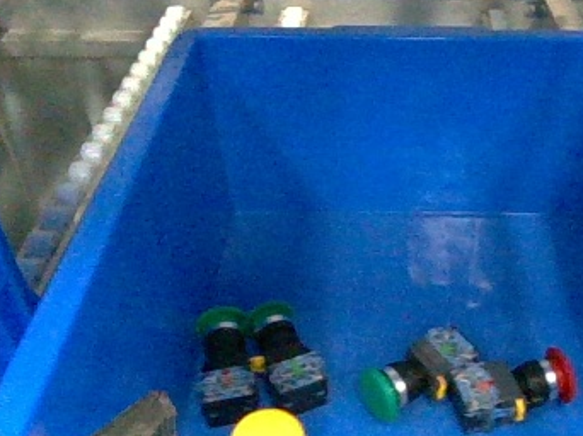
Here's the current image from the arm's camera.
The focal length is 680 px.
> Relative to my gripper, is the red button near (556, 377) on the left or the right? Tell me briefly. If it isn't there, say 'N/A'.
Right.
